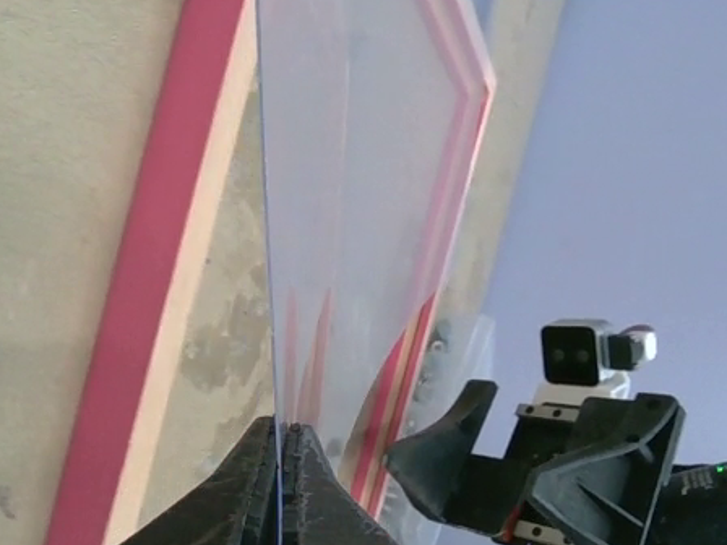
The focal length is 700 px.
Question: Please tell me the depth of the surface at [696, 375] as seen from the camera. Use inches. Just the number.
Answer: 31.7

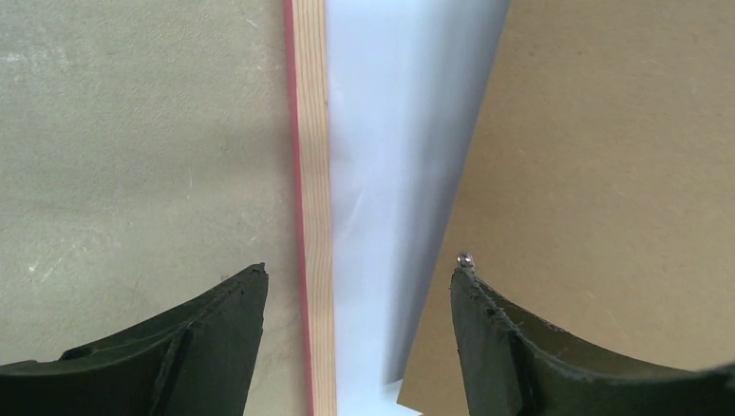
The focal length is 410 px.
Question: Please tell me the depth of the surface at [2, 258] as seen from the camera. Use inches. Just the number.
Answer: 7.1

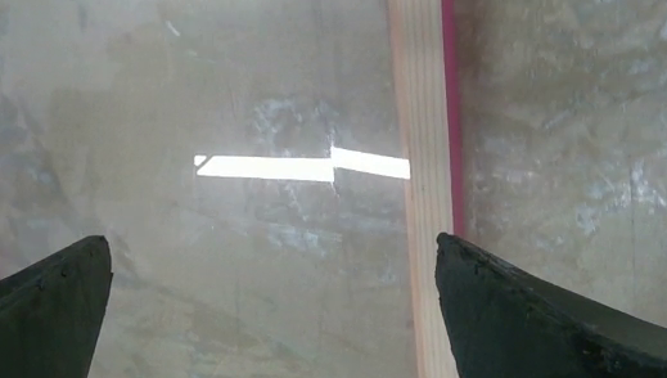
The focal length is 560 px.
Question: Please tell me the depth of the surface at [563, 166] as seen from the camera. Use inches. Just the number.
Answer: 7.9

